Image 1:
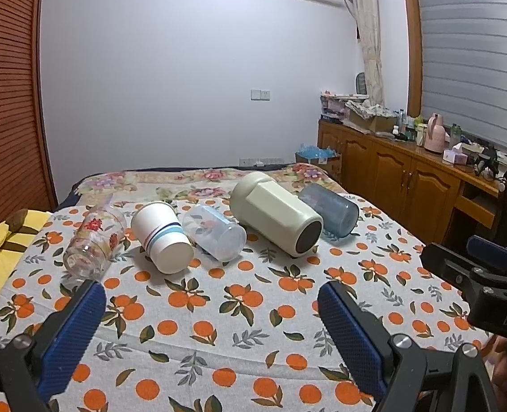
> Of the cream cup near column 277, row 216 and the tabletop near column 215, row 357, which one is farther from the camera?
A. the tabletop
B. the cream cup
B. the cream cup
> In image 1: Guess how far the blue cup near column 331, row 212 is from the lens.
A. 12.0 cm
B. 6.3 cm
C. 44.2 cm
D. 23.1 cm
C. 44.2 cm
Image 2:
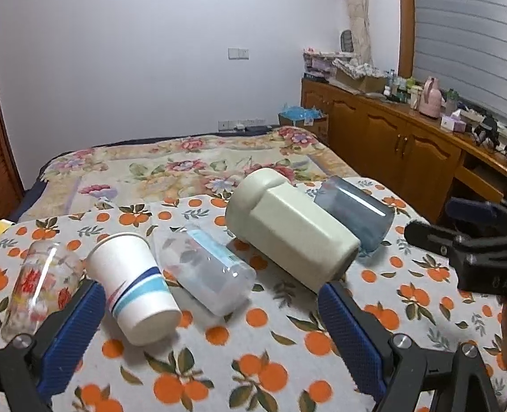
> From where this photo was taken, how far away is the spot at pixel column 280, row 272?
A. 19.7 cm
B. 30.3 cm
B. 30.3 cm
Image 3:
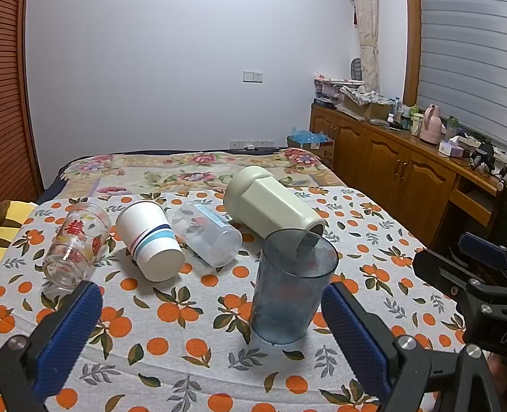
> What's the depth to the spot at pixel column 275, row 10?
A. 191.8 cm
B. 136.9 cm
A. 191.8 cm
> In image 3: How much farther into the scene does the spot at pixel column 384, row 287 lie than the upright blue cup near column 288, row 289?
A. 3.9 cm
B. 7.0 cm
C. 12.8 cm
C. 12.8 cm
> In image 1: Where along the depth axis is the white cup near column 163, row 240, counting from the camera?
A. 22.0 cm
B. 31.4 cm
B. 31.4 cm
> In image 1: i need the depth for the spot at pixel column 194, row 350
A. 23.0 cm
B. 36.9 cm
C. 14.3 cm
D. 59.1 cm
A. 23.0 cm
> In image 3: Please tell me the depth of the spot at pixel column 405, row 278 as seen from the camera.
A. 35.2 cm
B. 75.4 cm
A. 35.2 cm
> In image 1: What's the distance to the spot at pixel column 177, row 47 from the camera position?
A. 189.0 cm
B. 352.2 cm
A. 189.0 cm
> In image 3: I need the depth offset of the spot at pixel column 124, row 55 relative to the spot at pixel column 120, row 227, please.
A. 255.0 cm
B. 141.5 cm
B. 141.5 cm
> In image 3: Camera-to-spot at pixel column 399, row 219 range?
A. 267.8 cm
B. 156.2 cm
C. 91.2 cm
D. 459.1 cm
B. 156.2 cm
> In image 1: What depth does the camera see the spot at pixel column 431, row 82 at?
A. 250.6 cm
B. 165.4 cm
B. 165.4 cm
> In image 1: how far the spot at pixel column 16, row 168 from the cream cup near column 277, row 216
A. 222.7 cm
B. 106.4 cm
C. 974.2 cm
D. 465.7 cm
B. 106.4 cm
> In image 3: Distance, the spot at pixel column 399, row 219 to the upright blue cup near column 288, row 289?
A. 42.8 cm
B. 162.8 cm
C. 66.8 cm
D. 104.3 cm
B. 162.8 cm
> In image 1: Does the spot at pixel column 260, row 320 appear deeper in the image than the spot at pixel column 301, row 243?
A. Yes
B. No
B. No
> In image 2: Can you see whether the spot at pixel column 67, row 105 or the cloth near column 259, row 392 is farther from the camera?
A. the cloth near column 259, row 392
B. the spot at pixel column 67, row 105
B. the spot at pixel column 67, row 105
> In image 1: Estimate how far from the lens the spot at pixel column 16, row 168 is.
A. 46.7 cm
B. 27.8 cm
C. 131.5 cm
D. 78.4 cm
D. 78.4 cm
